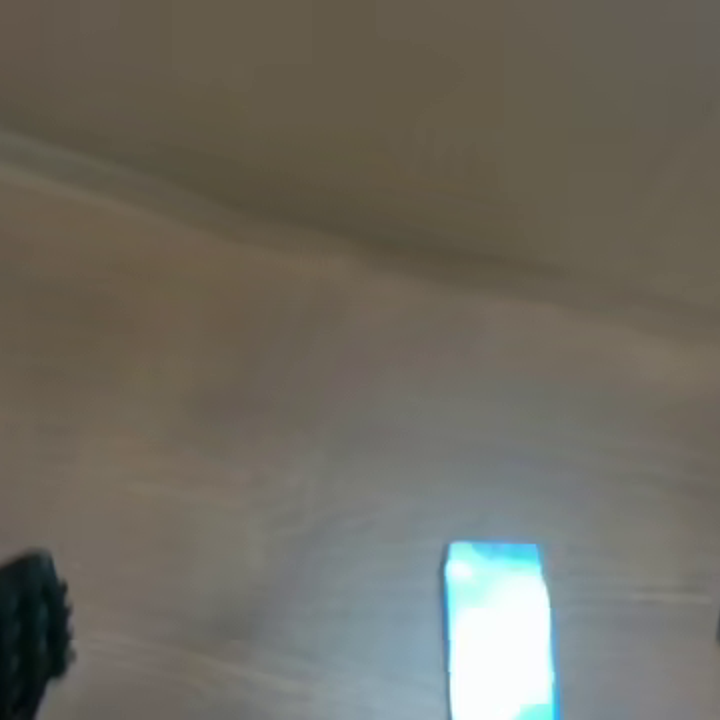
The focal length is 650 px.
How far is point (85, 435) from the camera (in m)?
0.524
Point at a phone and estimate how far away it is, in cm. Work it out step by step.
Position in the image: (499, 633)
Opposite edges: (444, 632), (550, 628)
Apparent size = sqrt((550 - 444)^2 + (632 - 628)^2) = 106 px
Real size ≈ 8.0 cm
Distance = focal length * real size / apparent size = 650 * 8.0 / 106 = 49.1 cm
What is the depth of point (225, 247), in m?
0.639
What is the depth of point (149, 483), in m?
0.510
